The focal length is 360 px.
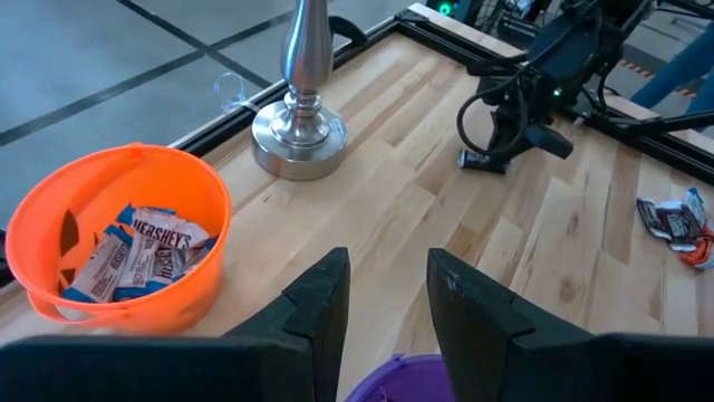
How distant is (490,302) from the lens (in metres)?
0.071

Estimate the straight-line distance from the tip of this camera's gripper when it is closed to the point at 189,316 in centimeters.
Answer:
27.7

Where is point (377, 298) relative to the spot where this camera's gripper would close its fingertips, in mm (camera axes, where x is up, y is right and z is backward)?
(-83, 10, -282)

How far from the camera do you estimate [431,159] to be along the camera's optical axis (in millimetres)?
549

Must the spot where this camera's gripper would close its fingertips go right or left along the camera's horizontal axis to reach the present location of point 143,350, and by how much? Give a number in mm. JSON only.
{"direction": "left", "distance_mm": 31}

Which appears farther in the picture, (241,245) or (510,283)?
(510,283)

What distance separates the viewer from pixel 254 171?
47.1cm

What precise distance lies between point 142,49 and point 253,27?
0.727 meters

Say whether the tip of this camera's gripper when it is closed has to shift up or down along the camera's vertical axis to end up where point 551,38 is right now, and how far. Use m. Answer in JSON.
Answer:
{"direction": "up", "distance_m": 0.206}

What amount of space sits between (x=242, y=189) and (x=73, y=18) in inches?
100.65

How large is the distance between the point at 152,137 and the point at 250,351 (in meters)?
1.911

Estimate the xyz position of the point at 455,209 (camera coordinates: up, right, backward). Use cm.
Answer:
(-0.7, 13.1, -49.3)

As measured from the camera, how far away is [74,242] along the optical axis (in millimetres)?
305

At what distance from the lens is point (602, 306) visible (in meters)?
0.437

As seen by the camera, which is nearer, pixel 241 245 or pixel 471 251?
pixel 241 245

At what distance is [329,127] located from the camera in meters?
0.493

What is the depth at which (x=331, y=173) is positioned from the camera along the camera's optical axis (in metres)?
0.493

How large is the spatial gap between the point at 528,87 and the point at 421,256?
24.8 centimetres

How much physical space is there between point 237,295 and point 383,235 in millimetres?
181

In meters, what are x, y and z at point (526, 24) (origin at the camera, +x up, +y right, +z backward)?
(1.259, 1.168, -2.508)

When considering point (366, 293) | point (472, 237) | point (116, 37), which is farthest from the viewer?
point (116, 37)

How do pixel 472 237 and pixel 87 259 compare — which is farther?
pixel 472 237

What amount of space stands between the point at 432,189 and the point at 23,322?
0.460 meters

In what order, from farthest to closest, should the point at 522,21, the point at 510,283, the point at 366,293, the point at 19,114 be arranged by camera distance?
the point at 522,21, the point at 19,114, the point at 510,283, the point at 366,293

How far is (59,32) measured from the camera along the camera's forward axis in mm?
2035

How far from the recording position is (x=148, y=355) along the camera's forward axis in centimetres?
3.6

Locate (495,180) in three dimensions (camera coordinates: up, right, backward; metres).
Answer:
(0.036, 0.207, -0.546)
